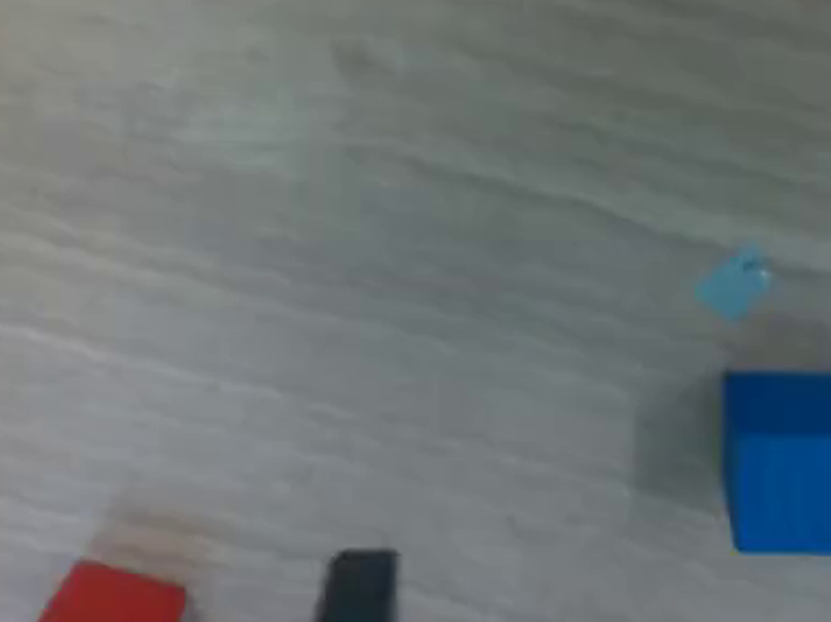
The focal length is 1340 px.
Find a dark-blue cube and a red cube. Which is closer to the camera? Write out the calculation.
Dark-blue cube: at (796, 445), depth ≈ 24.9 cm
Red cube: at (102, 605), depth ≈ 28.8 cm
Depths: 24.9 < 28.8
Answer: dark-blue cube
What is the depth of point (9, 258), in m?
0.279
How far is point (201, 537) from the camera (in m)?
0.295
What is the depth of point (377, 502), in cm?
28.9
